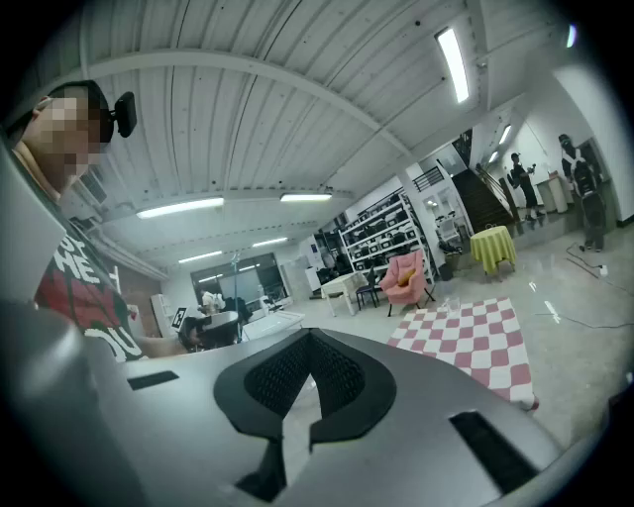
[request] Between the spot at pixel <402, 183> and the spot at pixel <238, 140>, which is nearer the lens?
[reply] the spot at pixel <238, 140>
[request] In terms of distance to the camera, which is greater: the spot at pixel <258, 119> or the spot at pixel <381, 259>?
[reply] the spot at pixel <381, 259>
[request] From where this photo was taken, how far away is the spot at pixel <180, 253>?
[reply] ~3.17 meters
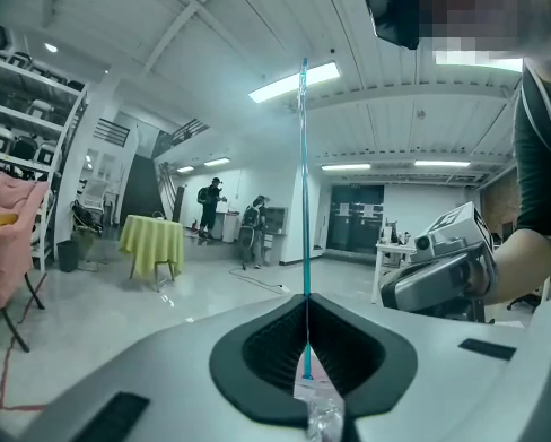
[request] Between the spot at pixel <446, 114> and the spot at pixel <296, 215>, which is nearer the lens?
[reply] the spot at pixel <446, 114>
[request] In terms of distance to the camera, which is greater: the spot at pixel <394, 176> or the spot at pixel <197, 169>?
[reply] the spot at pixel <197, 169>
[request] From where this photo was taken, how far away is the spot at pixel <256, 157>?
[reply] ~4.61 meters
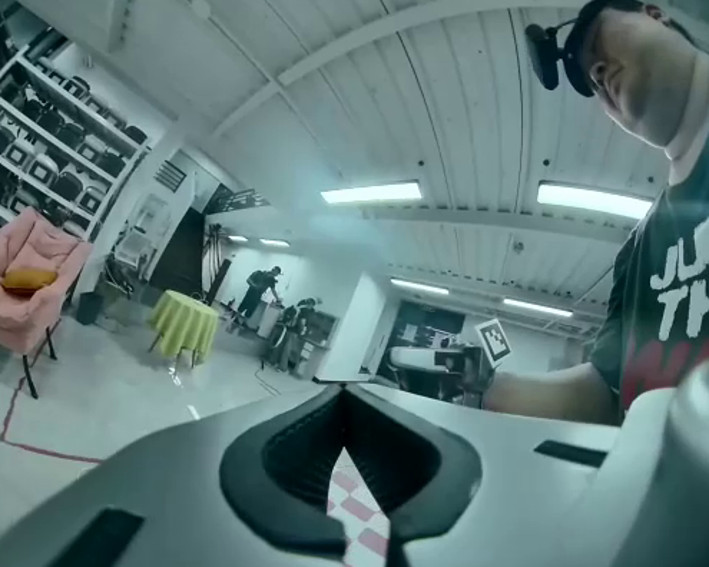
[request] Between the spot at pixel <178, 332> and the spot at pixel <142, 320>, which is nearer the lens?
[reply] the spot at pixel <178, 332>
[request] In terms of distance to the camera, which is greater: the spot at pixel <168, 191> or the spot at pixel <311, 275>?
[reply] the spot at pixel <168, 191>
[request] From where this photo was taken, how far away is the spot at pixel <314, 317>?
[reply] ~4.31 meters
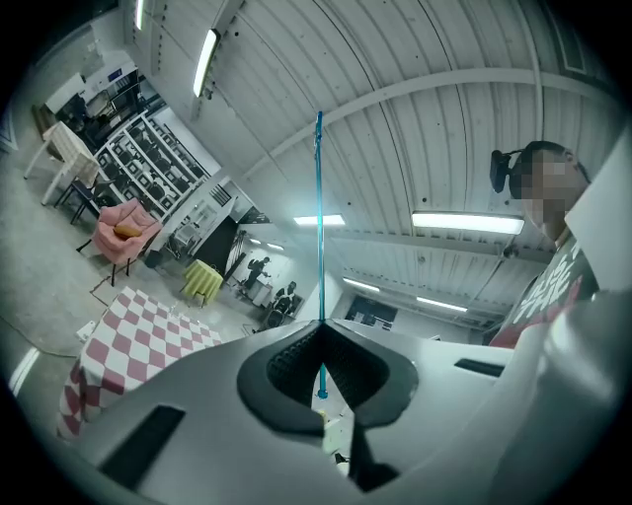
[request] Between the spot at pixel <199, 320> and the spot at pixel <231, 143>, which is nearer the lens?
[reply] the spot at pixel <199, 320>
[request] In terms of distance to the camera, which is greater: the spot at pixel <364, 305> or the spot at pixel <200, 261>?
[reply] the spot at pixel <364, 305>
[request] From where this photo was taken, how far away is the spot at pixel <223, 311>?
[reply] ~3.00 meters
